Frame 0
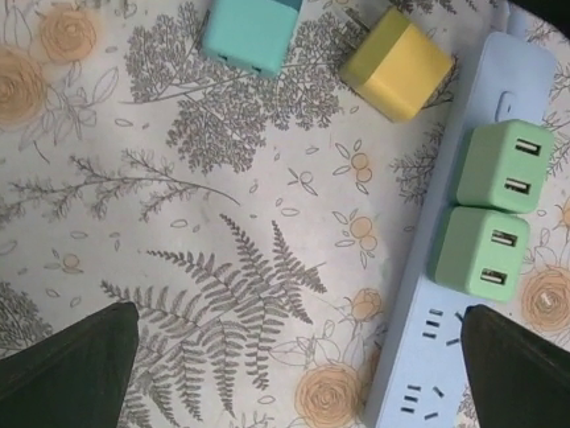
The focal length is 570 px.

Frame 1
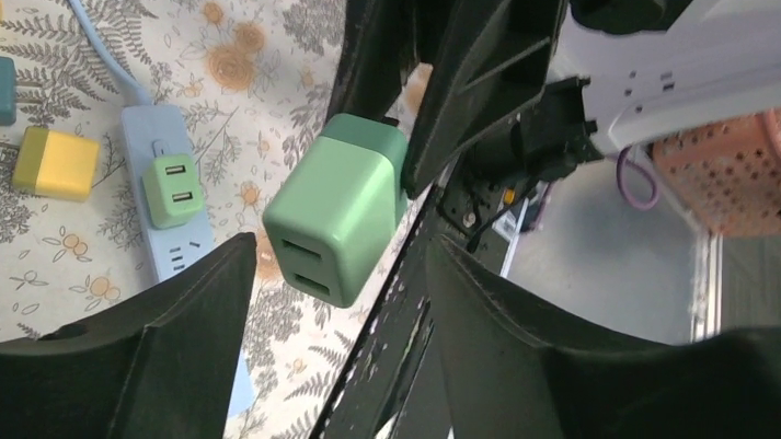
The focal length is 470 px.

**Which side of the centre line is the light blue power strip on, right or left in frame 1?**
left

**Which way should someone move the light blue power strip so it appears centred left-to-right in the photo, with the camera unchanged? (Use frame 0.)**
left

